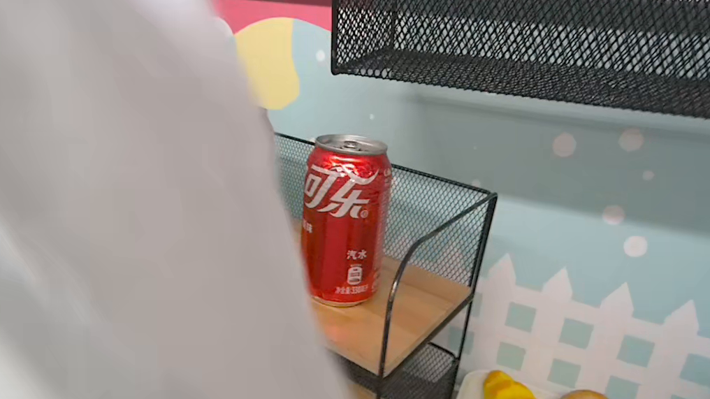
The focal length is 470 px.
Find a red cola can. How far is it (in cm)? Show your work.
Position in the image: (346, 184)
Edges: (302, 215), (384, 224)
Span in the image = √((384 − 302)² + (224 − 215)²) = 82 px
Real span ≈ 6.0 cm
Depth = focal length × real span / span in the image = 470 × 6.0 / 82 = 34.4 cm
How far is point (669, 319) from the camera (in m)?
0.484
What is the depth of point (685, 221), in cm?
45.6
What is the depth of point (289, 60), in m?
0.571
